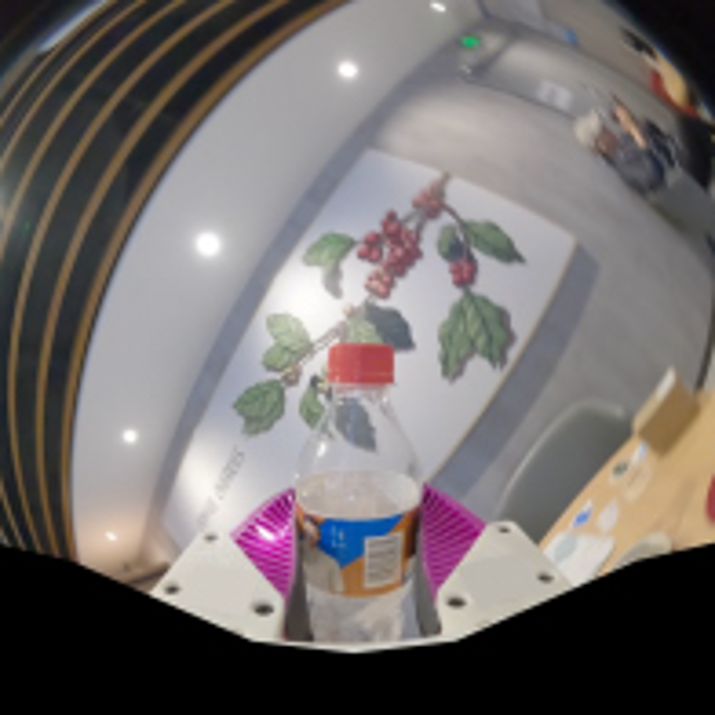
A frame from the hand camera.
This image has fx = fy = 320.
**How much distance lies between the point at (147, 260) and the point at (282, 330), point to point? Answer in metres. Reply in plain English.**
The estimated distance from the point at (282, 330) to the point at (147, 260) is 0.81 metres.

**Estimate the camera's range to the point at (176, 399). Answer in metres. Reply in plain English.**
Judging by eye, the point at (176, 399) is 1.90 metres from the camera.

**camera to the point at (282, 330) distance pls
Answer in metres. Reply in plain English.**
The image puts the point at (282, 330) at a depth of 1.63 metres.

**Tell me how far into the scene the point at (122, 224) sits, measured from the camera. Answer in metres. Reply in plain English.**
The point at (122, 224) has a depth from the camera of 1.07 metres.

